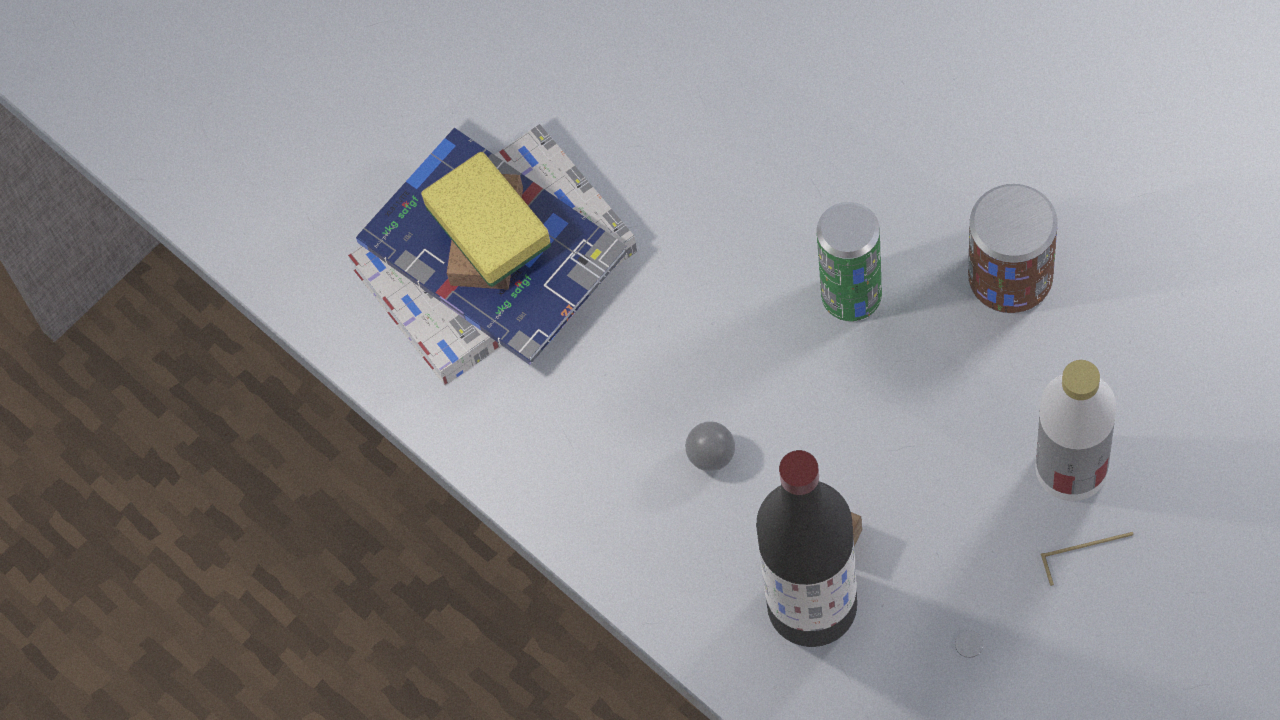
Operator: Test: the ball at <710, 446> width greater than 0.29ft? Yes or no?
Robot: No
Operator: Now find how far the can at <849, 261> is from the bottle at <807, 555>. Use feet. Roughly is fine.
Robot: Roughly 1ft in a straight line.
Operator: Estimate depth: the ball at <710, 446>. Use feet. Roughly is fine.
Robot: Estimated at 9ft.
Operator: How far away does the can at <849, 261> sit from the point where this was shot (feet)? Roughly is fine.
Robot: That's 9ft.
